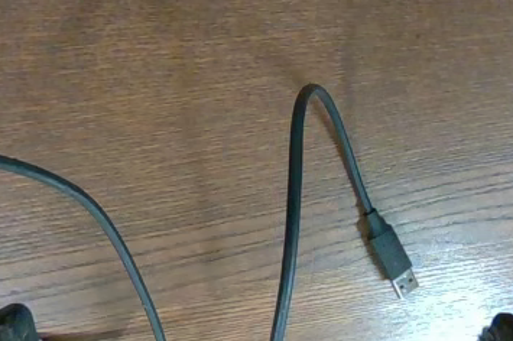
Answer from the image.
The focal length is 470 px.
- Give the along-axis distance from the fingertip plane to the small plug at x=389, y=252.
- 0.125 metres.
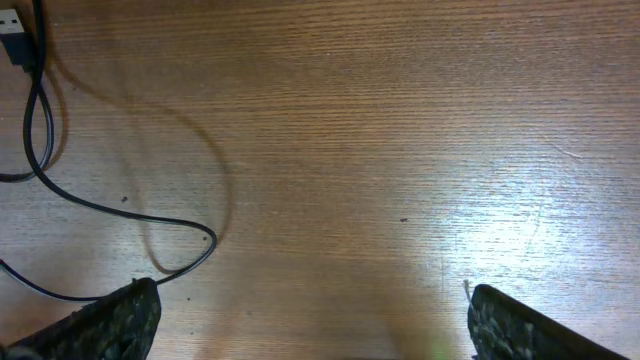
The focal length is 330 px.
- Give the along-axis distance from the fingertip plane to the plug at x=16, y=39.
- 0.138 metres.
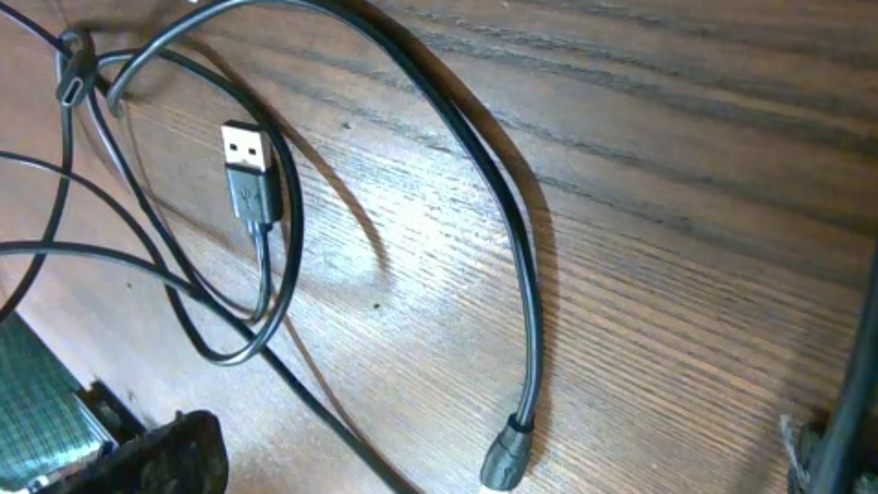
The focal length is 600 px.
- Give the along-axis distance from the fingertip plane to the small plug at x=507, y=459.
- 0.034 metres.
